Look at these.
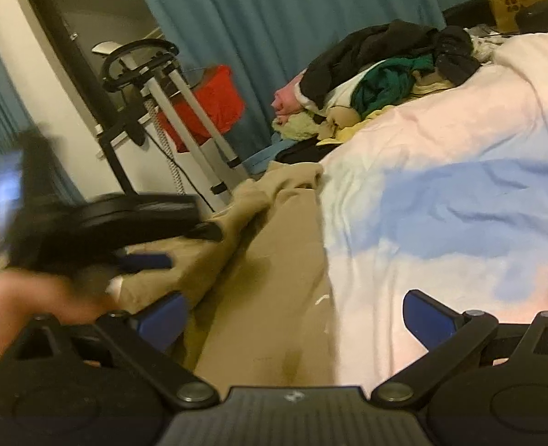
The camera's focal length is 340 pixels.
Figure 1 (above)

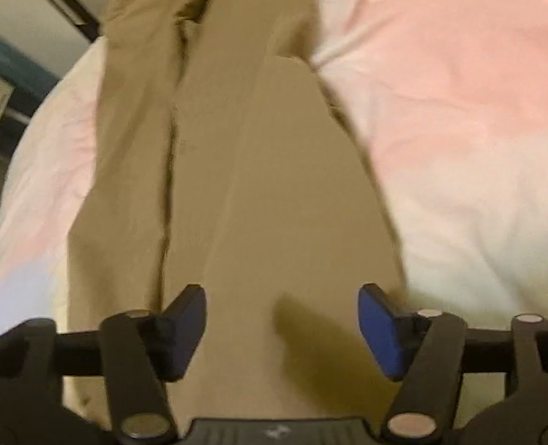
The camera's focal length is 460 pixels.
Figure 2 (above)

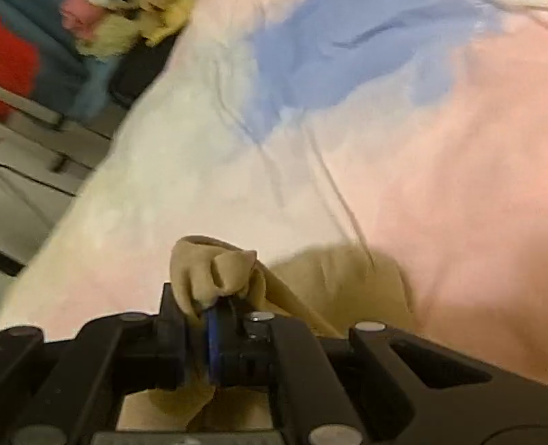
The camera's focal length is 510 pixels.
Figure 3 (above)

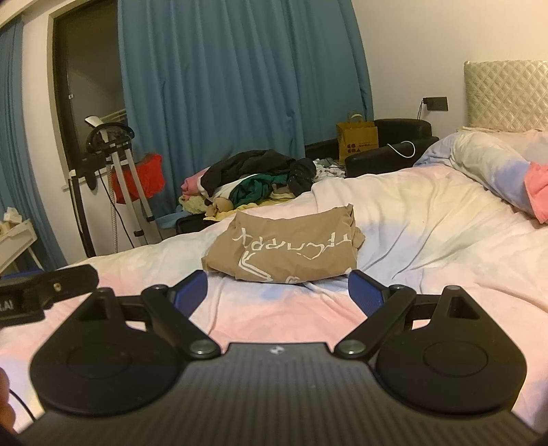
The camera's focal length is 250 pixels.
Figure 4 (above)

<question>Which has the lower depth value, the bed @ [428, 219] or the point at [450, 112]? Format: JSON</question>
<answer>{"answer": "bed @ [428, 219]"}</answer>
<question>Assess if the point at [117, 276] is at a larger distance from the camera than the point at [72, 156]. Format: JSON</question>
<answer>{"answer": false}</answer>
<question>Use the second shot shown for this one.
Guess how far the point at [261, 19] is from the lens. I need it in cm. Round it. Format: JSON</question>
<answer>{"answer_cm": 35}</answer>
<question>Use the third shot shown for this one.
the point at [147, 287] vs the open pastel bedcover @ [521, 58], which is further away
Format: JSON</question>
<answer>{"answer": "point at [147, 287]"}</answer>
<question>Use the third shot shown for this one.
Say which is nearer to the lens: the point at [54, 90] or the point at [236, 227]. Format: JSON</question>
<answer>{"answer": "point at [236, 227]"}</answer>
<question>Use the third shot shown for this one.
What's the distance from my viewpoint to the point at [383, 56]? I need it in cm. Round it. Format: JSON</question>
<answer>{"answer_cm": 33}</answer>
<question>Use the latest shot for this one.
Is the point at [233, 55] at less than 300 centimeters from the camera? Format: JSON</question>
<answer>{"answer": true}</answer>
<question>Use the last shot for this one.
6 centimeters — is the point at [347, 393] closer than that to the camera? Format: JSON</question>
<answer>{"answer": true}</answer>
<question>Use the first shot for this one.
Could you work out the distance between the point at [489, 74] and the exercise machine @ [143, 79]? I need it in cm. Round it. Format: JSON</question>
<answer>{"answer_cm": 86}</answer>
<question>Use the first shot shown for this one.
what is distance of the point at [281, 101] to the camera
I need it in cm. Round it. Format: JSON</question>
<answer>{"answer_cm": 119}</answer>
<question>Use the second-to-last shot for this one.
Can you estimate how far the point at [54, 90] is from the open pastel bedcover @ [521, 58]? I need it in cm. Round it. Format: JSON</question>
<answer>{"answer_cm": 134}</answer>
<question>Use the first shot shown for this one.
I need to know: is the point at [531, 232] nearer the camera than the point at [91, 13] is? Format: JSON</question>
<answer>{"answer": true}</answer>
